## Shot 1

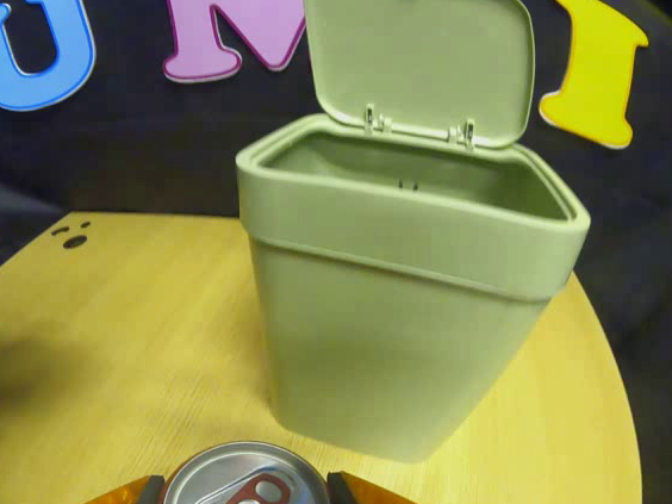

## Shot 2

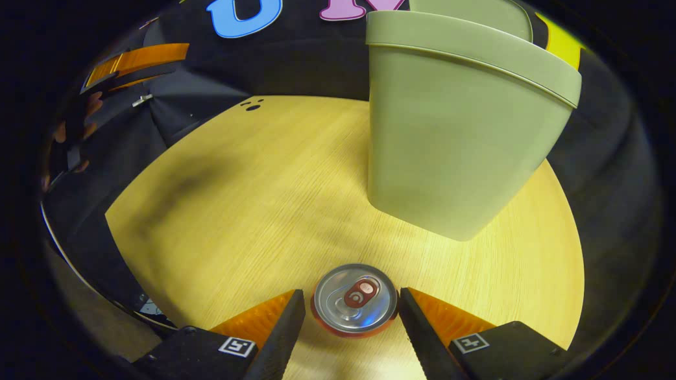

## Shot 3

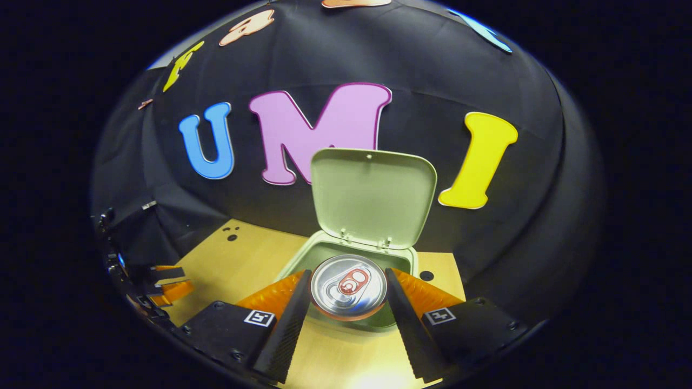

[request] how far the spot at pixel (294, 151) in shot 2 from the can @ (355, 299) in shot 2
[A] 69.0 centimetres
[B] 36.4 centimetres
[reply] B
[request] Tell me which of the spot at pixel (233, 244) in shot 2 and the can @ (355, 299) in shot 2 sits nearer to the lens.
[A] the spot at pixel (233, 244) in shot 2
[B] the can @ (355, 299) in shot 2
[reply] B
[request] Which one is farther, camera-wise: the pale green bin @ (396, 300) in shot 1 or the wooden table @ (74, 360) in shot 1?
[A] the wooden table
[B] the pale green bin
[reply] A
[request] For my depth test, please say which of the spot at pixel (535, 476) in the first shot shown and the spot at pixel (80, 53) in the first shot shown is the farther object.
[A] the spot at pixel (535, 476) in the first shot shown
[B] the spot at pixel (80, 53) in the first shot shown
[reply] B
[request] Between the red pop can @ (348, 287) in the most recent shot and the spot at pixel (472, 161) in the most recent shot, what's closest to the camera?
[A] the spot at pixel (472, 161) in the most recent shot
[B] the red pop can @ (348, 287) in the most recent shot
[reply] B
